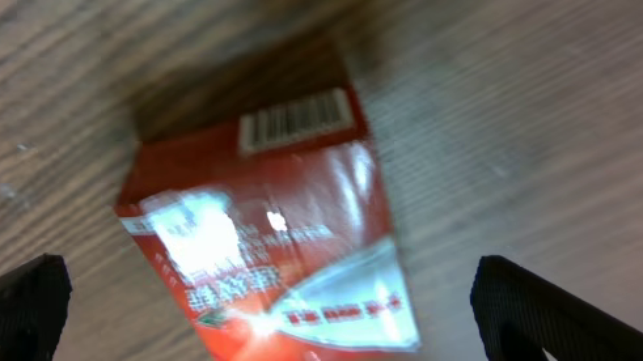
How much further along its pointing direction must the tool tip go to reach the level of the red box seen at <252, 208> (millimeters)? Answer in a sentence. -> Along the gripper's pointing direction, the red box seen at <252, 208> lies ahead of the fingertips by 14 millimeters.
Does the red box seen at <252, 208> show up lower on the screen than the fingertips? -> No.
